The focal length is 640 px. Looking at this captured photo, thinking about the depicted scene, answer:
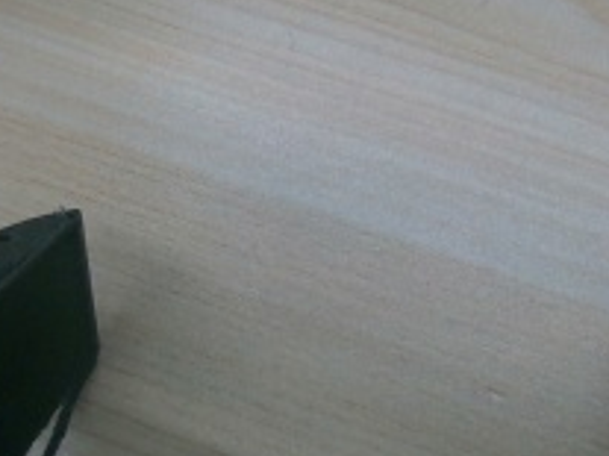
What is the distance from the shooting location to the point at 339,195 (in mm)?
109

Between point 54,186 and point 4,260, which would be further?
point 54,186

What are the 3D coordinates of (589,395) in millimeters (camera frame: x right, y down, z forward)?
(42, 25, 93)

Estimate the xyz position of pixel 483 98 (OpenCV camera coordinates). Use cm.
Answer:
(3.3, -2.4, 11.5)

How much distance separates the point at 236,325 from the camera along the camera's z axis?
101 millimetres

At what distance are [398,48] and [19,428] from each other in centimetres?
8.9

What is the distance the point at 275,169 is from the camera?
0.112 metres

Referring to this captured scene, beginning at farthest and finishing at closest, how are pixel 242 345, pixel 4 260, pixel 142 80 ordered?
1. pixel 142 80
2. pixel 242 345
3. pixel 4 260

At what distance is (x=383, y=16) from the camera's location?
0.124m

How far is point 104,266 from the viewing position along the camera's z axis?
0.349 feet

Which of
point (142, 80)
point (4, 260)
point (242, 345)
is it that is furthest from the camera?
point (142, 80)

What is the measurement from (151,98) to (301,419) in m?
0.064

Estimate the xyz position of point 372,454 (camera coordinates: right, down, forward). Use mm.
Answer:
(10, 32, 92)

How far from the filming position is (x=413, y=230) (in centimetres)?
10.5

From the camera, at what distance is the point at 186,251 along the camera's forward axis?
0.349 feet

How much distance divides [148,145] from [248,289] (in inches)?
1.31

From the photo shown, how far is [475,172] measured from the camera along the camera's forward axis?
4.30 inches

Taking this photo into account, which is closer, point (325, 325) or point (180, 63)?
point (325, 325)

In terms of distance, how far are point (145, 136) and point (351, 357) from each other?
2.12 inches

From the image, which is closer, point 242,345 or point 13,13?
point 242,345

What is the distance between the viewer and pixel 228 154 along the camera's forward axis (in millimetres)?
113

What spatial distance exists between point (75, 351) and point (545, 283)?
7.0 cm

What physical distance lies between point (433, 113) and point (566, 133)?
2.4 centimetres
